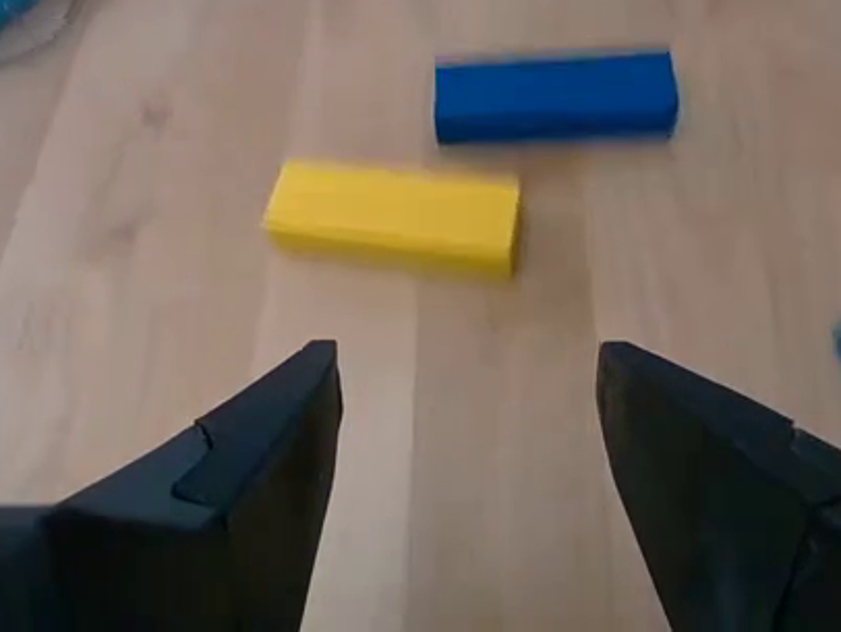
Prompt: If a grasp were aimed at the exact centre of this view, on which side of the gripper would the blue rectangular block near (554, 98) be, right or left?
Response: right

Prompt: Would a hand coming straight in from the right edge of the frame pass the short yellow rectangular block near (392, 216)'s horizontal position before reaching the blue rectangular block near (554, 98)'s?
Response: no

